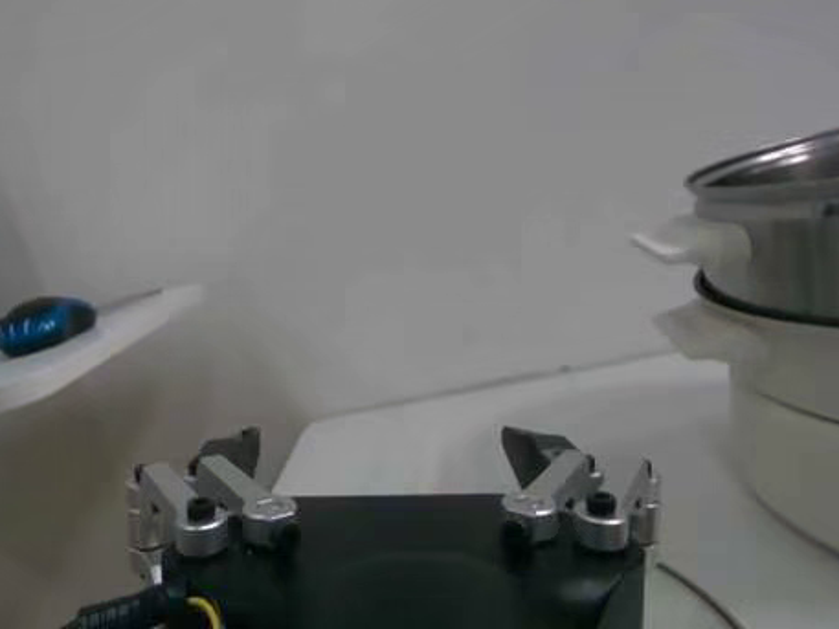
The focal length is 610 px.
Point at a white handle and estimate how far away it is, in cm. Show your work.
Location: (694, 241)
Edges: (642, 233), (749, 251)
Size in pixels = √((749 - 642)² + (251 - 233)²) = 109 px
Physical size ≈ 6.6 cm
Distance = focal length · physical size / size in pixels = 610 · 6.6 / 109 = 36.9 cm
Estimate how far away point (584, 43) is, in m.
0.632
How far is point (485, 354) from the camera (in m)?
0.720
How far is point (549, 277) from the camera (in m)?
0.690
